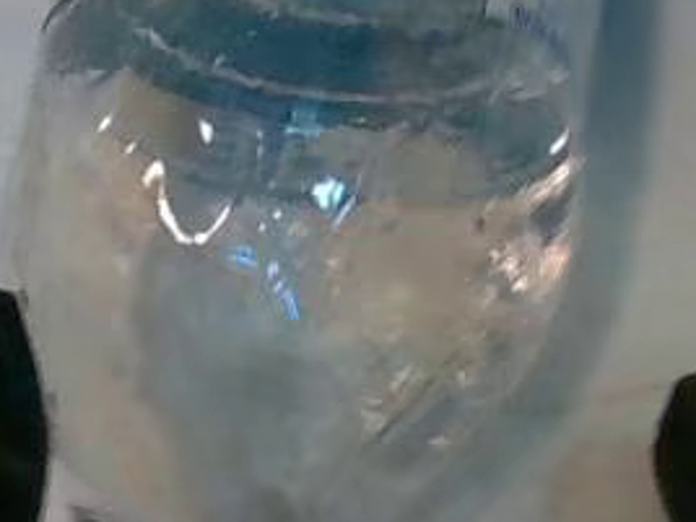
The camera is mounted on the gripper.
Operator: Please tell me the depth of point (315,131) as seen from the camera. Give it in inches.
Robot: About 4.0 in
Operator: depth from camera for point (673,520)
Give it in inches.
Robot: About 4.2 in
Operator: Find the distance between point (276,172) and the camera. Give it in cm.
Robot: About 10.1 cm
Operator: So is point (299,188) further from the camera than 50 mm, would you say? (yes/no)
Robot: Yes
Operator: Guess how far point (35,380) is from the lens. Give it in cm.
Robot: About 9.0 cm
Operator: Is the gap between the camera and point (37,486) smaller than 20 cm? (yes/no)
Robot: Yes
